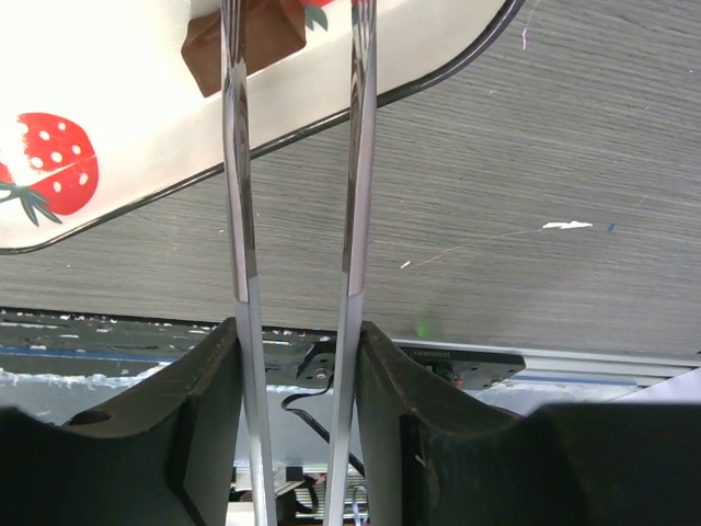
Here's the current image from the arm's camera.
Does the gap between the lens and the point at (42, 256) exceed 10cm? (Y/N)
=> Y
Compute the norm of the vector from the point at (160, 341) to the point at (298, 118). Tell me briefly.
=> The distance separating the point at (160, 341) and the point at (298, 118) is roughly 24.4cm.
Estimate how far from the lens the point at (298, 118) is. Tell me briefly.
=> The camera is separated from the point at (298, 118) by 16.6cm.
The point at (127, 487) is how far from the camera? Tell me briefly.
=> Along the camera's viewing axis, the point at (127, 487) is 5.1cm out.
